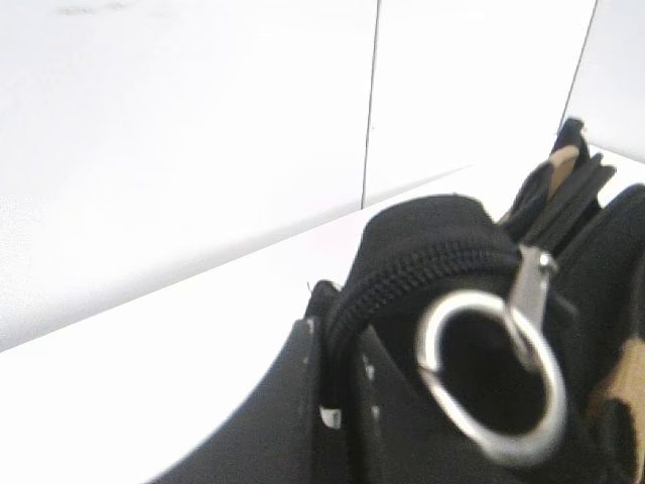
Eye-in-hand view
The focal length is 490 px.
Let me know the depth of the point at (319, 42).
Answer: 0.433 meters
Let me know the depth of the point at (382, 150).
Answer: 0.555 meters
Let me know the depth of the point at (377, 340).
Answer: 0.106 meters
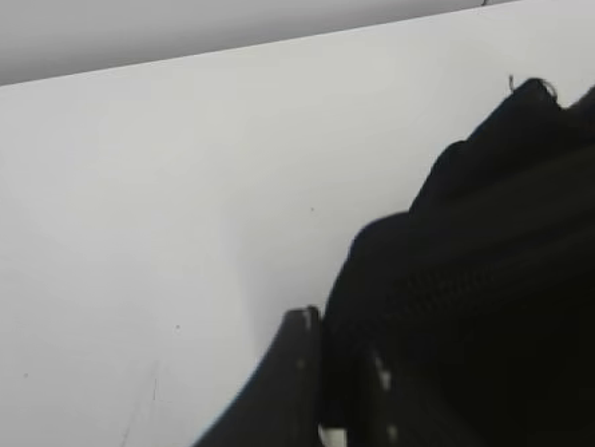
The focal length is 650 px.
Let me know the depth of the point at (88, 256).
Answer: 0.336 meters
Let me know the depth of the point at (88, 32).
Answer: 0.431 meters
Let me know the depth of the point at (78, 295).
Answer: 0.324 meters
